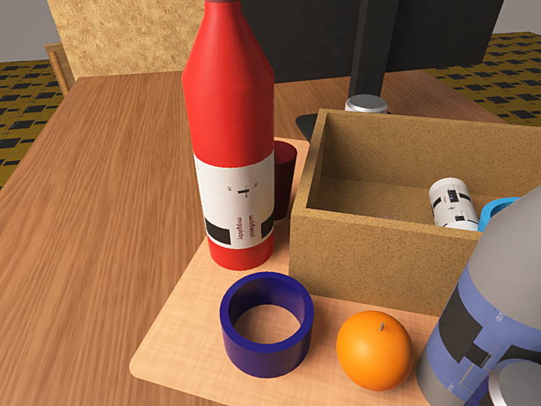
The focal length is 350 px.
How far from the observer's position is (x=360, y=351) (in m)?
0.303

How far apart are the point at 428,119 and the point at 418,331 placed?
0.989 ft

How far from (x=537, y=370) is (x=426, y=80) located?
931 millimetres

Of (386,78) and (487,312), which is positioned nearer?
(487,312)

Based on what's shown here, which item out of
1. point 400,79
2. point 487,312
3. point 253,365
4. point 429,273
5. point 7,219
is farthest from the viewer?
point 400,79

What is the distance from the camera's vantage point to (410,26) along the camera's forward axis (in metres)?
0.633

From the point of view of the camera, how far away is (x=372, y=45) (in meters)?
0.609

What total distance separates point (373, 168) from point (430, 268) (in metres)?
0.255

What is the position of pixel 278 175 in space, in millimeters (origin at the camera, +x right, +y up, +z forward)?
(10, 36, 462)

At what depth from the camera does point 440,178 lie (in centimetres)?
56.0

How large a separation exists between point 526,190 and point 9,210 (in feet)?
2.625

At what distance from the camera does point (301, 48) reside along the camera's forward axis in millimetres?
608

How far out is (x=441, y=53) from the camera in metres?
0.681

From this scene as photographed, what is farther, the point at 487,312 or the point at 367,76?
the point at 367,76

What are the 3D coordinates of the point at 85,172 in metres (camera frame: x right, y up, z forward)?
(-0.330, 0.055, 0.627)

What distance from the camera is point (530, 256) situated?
201 mm

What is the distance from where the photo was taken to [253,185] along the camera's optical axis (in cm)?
37.1

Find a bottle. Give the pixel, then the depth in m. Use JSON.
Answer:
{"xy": [232, 136], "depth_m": 0.329}

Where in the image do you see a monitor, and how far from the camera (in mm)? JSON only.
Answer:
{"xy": [367, 38], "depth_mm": 599}
